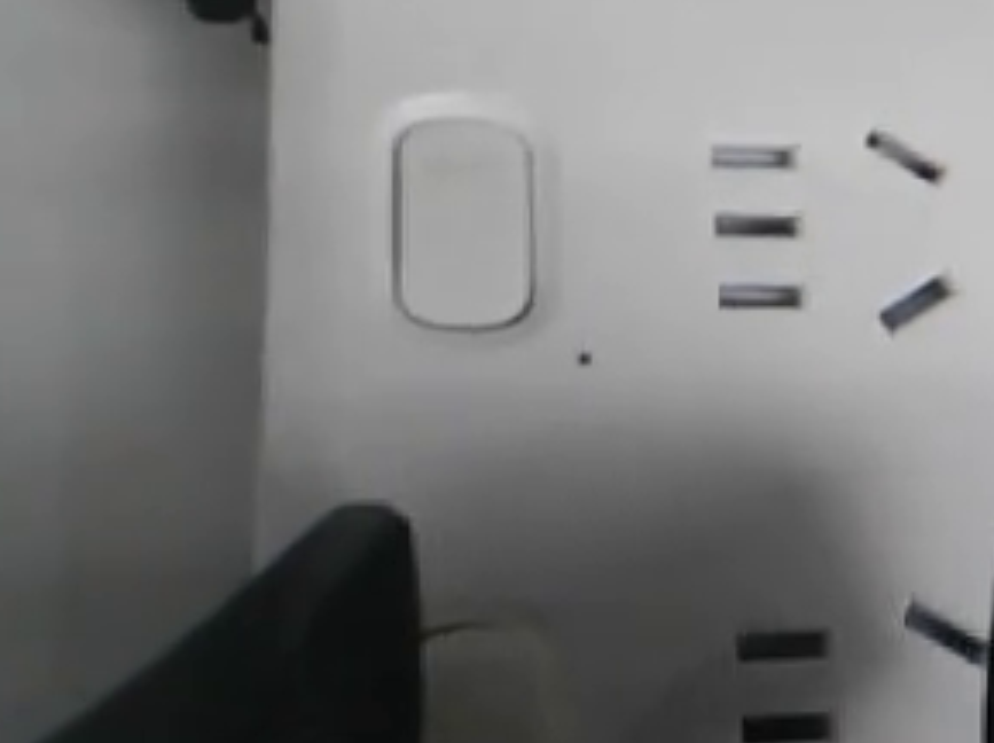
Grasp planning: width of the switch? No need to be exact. about 11mm
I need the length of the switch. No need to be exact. about 18mm
